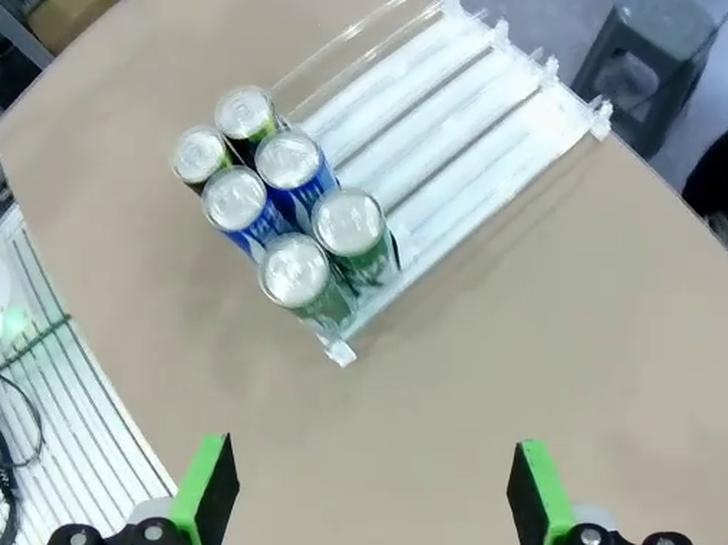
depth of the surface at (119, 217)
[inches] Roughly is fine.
23in

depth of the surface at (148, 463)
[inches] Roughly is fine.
25in

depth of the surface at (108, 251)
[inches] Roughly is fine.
23in

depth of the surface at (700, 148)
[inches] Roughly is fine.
55in

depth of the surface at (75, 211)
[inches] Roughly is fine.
24in

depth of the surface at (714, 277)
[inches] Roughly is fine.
18in

